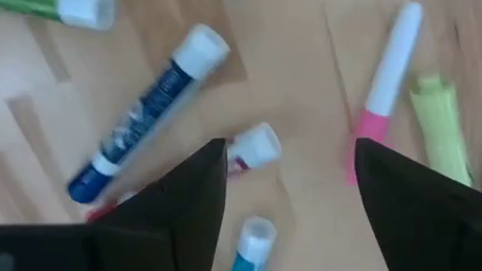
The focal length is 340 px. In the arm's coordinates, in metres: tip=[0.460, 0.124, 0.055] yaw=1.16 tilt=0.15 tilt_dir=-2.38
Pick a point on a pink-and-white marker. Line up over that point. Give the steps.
Pink-and-white marker: at (383, 94)
Going straight down, the gripper lands at: (297, 91)
Error right in the picture ≈ 0.039 m
Error up in the picture ≈ 0.003 m
Picture right, in the arm's axes = (cos(yaw), sin(yaw)) = (cos(1.16), sin(1.16)) = (0.399, 0.917)
Picture up, in the arm's axes = (-sin(yaw), cos(yaw)) = (-0.917, 0.399)
Move = error right · picture right + error up · picture up = 0.039 · (0.399, 0.917) + 0.003 · (-0.917, 0.399) = (0.013, 0.037) m
Target = tip + move = (0.460, 0.124) + (0.013, 0.037) = (0.473, 0.161) m
Length of the move = √(0.013² + 0.037²) = 0.039 m
Lined up before the move (within 0.02 m)? 0.039 ≥ 0.02, so no
